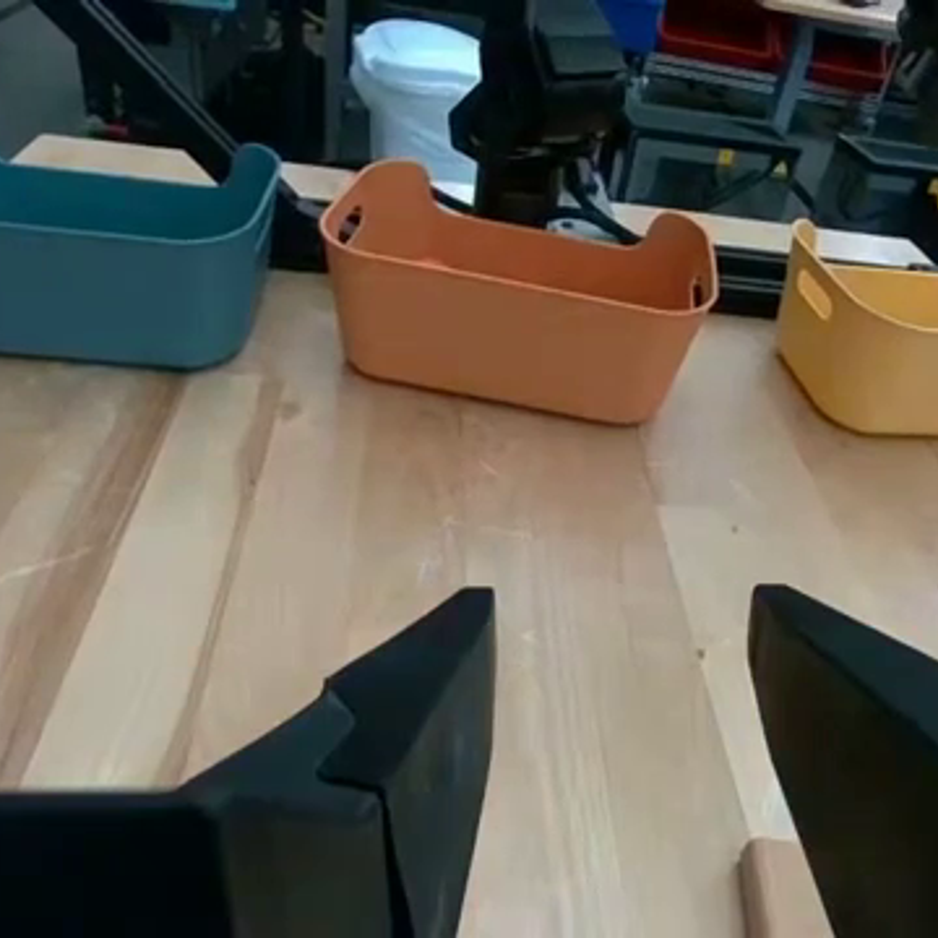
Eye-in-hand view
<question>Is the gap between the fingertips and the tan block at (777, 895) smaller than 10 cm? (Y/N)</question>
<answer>N</answer>
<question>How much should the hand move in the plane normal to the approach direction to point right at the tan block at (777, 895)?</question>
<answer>6.0 cm to the right, 15.6 cm down</answer>
